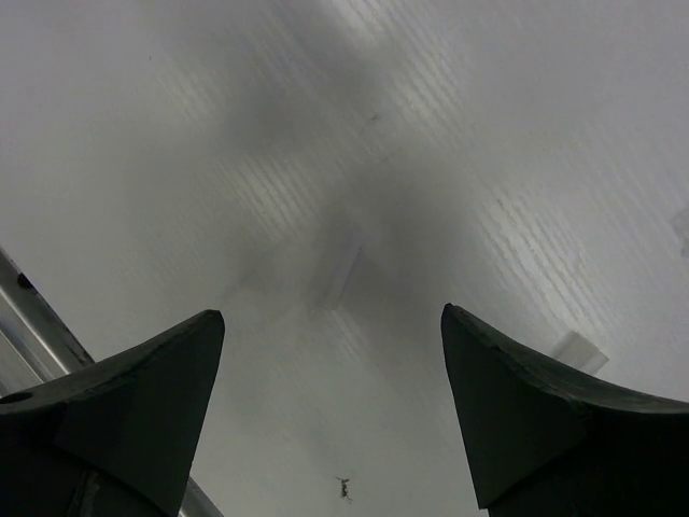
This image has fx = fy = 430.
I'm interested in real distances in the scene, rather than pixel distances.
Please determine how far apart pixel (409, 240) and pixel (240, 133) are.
8.7 cm.
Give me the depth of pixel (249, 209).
19.1 cm.
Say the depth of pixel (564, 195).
17.2 cm.
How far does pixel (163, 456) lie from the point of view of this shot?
9.9 cm.
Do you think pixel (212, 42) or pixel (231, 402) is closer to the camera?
Pixel (212, 42).
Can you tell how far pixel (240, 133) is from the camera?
18.4 cm.
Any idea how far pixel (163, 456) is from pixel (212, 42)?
15.8 cm.
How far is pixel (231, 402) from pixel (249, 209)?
9.9 cm.
